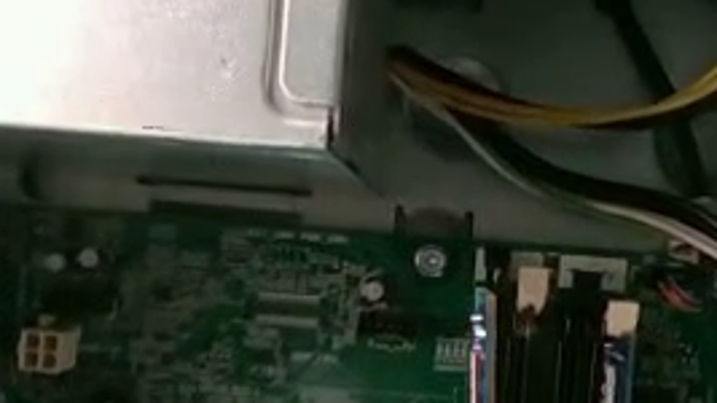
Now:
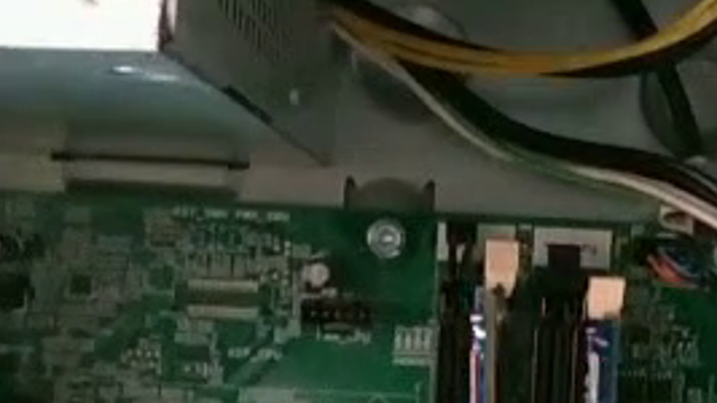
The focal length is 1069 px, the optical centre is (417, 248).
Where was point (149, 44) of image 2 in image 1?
[318, 143]
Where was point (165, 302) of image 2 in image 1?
[236, 311]
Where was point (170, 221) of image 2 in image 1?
[243, 241]
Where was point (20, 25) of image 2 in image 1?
[227, 129]
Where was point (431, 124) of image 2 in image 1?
[473, 163]
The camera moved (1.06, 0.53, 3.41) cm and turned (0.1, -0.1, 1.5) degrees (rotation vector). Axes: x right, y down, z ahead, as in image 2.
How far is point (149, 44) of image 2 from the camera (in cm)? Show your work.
In image 1: (318, 143)
Lens distortion: small
Corrected for the turn = (318, 143) rotated by (-0.1, 0.1, -1.5) degrees = (317, 148)
Disparity in x = 317 - 149 = 168 px
Pixels from centre = 317 - 417 = -100 px
Depth = (focal length * move right - pixels from centre * move ahead) / disparity = (1069 * 1.06 - (-100) * 3.41) / 168 = (1133.14 - (-341)) / 168 = 1474.14 / 168 = 8.8 cm
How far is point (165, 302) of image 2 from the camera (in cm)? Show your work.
In image 1: (236, 311)
Lens distortion: small
Corrected for the turn = (236, 311) rotated by (-0.1, 0.1, -1.5) degrees = (240, 318)
Disparity in x = 240 - 165 = 75 px
Pixels from centre = 240 - 417 = -177 px
Depth = (focal length * move right - pixels from centre * move ahead) / disparity = (1069 * 1.06 - (-177) * 3.41) / 75 = (1133.14 - (-603.57)) / 75 = 1736.71 / 75 = 23.2 cm
